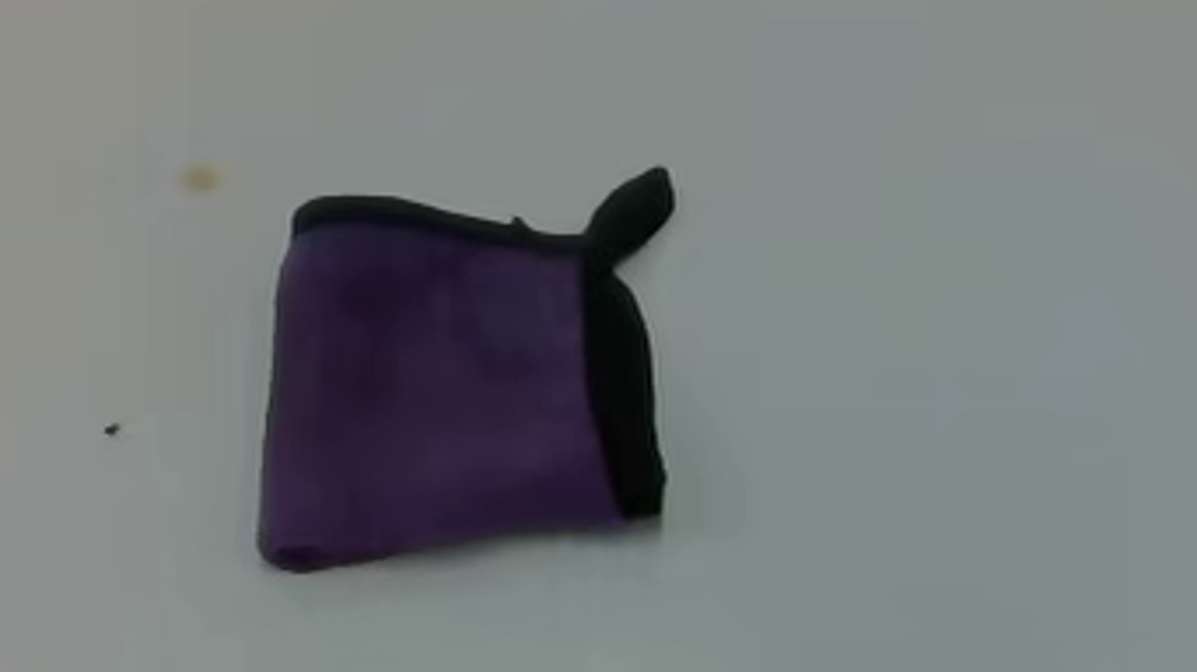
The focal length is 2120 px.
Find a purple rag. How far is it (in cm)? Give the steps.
Position in the image: (463, 383)
Edge pixels: (276, 387), (649, 357)
Size in pixels = sqrt((649 - 276)^2 + (387 - 357)^2) = 374 px
Physical size: about 10.2 cm
Depth = focal length * physical size / size in pixels = 2120 * 10.2 / 374 = 57.8 cm
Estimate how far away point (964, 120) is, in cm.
64.5
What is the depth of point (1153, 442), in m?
0.582
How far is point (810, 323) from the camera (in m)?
0.604
